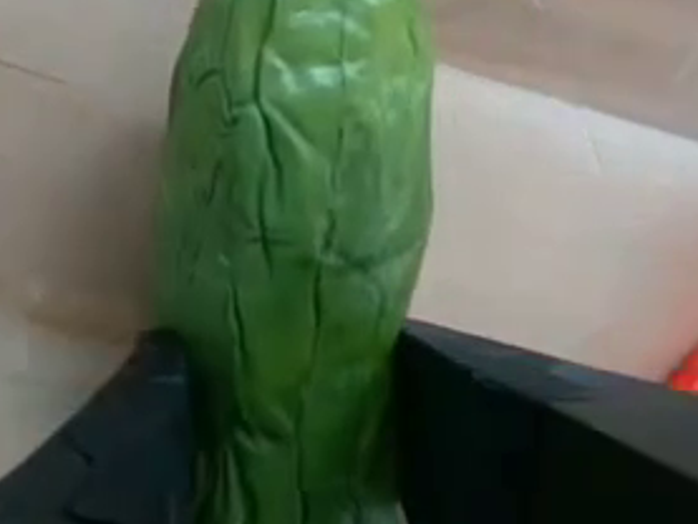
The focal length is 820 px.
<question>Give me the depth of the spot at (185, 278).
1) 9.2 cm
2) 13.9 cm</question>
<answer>1</answer>
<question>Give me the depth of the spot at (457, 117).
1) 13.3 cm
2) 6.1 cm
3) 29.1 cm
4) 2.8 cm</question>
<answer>1</answer>
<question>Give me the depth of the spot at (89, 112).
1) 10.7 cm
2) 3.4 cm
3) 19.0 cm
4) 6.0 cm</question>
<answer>1</answer>
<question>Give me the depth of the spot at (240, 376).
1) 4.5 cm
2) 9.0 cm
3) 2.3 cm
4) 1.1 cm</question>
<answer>2</answer>
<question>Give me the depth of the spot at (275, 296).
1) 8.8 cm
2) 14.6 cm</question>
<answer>1</answer>
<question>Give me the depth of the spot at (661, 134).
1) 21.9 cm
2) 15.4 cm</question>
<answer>2</answer>
